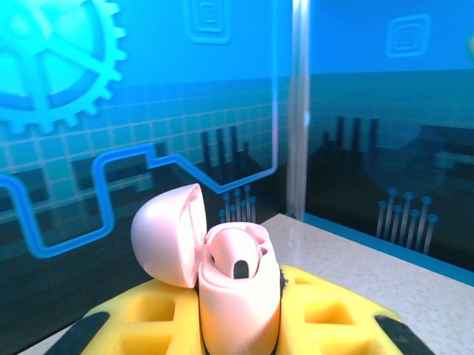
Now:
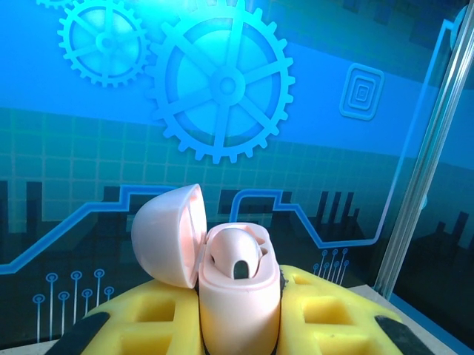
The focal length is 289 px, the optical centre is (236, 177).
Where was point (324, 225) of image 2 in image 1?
[215, 169]
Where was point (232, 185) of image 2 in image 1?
[83, 153]
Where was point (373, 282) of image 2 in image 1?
[285, 209]
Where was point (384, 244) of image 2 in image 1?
[284, 169]
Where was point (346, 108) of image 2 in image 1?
[195, 33]
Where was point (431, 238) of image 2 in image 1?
[321, 150]
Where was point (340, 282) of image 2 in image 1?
[253, 220]
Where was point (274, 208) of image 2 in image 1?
[149, 166]
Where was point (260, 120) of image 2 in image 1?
[89, 66]
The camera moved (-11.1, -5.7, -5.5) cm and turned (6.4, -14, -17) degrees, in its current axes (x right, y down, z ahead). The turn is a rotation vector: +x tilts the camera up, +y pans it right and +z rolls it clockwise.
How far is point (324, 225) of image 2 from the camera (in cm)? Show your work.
Match in image 1: (215, 169)
Lens distortion: small
Without the rotation = (215, 169) rotated by (-6.4, 14, 17) degrees = (284, 206)
Shift in x = 284 - 324 = -40 px
Pixels from centre = 284 - 236 = 48 px
Depth = (focal length * move right - pixels from centre * move ahead) / shift = (289 * (-11.1) - 48 * (-5.5)) / (-40) = (-3207.9 - (-264)) / (-40) = -2943.9 / (-40) = 73.6 cm
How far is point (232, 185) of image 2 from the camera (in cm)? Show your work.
Match in image 1: (83, 153)
Lens distortion: small
Without the rotation = (83, 153) rotated by (-6.4, 14, 17) degrees = (172, 156)
Shift in x = 172 - 232 = -60 px
Pixels from centre = 172 - 236 = -64 px
Depth = (focal length * move right - pixels from centre * move ahead) / shift = (289 * (-11.1) - (-64) * (-5.5)) / (-60) = (-3207.9 - 352) / (-60) = -3559.9 / (-60) = 59.3 cm
